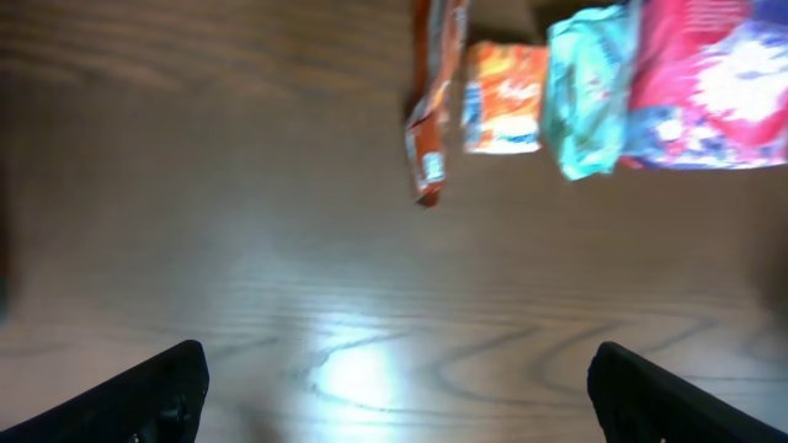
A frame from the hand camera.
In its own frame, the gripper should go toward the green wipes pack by thirteen centimetres to the right and seven centimetres up.
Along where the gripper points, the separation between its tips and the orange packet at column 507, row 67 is twenty-one centimetres.
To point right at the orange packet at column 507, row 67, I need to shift seven centimetres to the right and five centimetres up.
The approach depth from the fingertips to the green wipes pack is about twenty-two centimetres.
